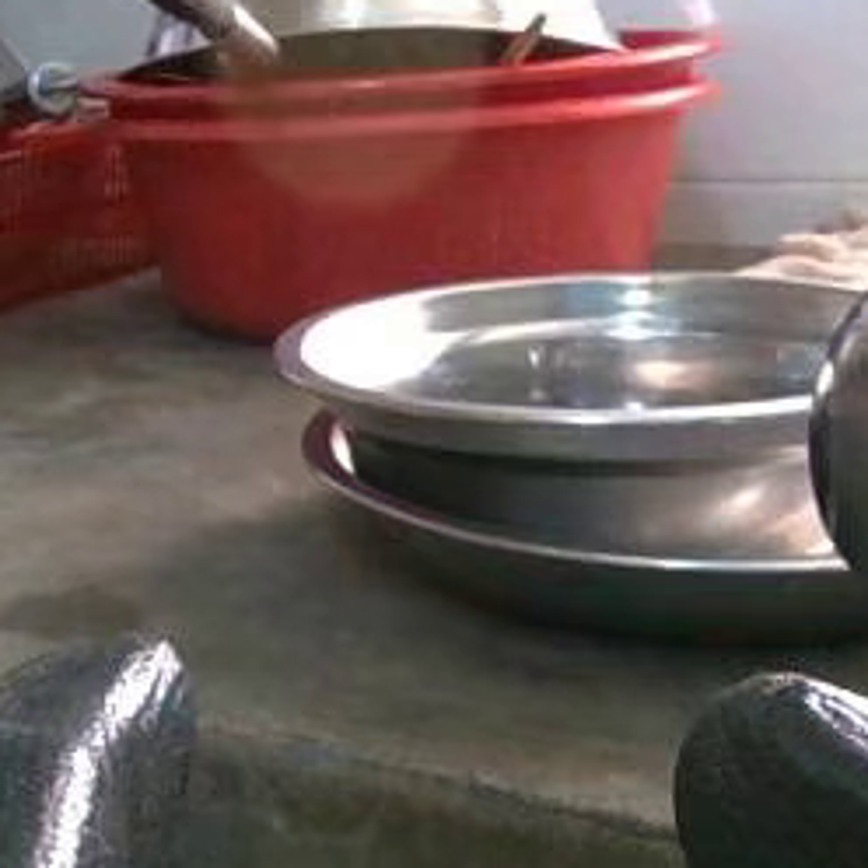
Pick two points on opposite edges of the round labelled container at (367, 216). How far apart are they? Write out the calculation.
True span ≈ 21.4 cm
Edge pixels: (147, 230), (664, 198)
Apparent span = sqrt((664 - 147)^2 + (230 - 198)^2) = 518 px
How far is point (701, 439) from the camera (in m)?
0.256
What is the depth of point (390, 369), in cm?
34.6
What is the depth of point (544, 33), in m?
0.526
